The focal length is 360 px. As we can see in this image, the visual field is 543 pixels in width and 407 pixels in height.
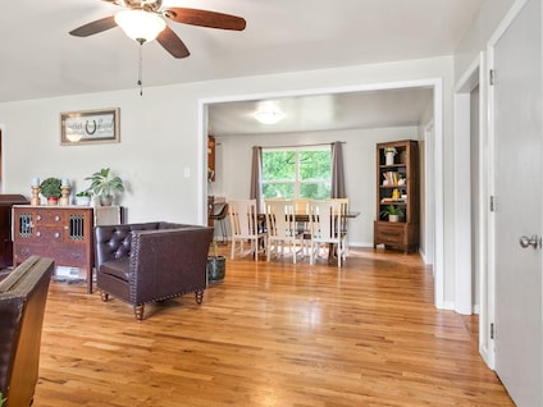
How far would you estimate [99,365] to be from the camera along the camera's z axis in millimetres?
2287

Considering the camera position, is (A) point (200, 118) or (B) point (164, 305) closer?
(B) point (164, 305)

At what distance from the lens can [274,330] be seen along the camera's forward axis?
111 inches

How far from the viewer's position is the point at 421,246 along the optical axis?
619cm

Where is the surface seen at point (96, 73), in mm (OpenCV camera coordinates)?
(-1887, -1412, 3886)

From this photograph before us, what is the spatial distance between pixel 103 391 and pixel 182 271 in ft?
4.42

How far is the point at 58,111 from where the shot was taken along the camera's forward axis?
4.85 meters

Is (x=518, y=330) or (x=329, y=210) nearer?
(x=518, y=330)

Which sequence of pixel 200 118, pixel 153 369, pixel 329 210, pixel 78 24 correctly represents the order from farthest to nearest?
pixel 329 210 → pixel 200 118 → pixel 78 24 → pixel 153 369

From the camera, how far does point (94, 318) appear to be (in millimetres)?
3133

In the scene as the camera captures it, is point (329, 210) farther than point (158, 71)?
Yes

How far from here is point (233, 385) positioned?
6.70 ft

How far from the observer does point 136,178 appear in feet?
14.9

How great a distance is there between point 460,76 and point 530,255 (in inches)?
75.5

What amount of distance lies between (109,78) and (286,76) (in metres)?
2.00

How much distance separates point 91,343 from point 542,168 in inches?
113

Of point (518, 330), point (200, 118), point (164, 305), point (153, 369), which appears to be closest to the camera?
point (518, 330)

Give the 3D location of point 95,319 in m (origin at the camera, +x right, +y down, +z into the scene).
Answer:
(-1.47, 0.96, 3.10)

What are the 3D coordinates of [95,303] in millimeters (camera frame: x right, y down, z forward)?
(-1682, 952, 3531)

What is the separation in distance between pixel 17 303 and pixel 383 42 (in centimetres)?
308

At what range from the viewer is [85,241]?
4.05 meters

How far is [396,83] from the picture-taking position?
3492mm

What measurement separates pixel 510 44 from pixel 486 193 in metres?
0.85
